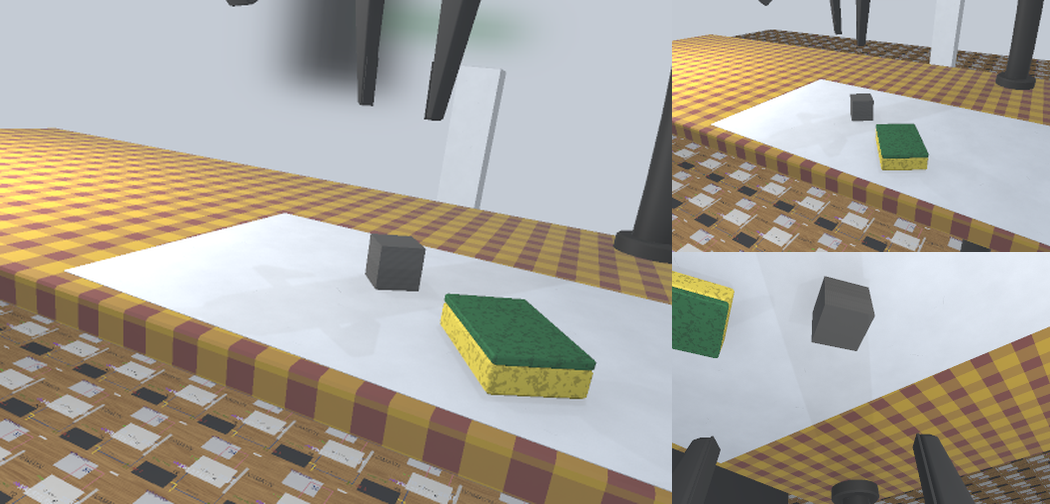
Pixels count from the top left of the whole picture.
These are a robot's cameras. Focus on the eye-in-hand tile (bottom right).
fingertips to the cube seen at x=841, y=315, forward component along the approach axis only? Answer in cm.

It's 11.0 centimetres.

Are you pointing at the cube seen at x=841, y=315 closely enough that the miss is under 4 centimetres? True or false?

true

